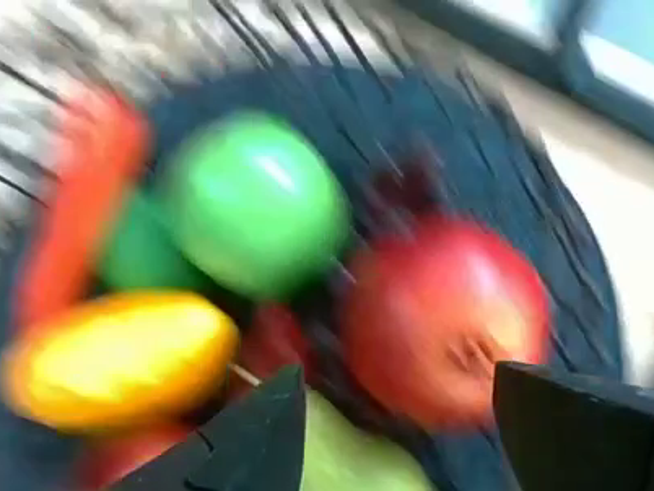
- Is advancing the gripper 0.3 m enough to take its fingertips past the wrinkled red chilli pepper @ (103, 135)?
- yes
- Right or left — which way should the gripper go to line up with the red fruit @ (117, 454)?
- left
- Moving the wrinkled red chilli pepper @ (103, 135) toward the red fruit @ (117, 454): up or down, as seen in the picture?
- down
- Which way do you shift the gripper sideways to widen the gap between it and the wrinkled red chilli pepper @ (103, 135)?
- right
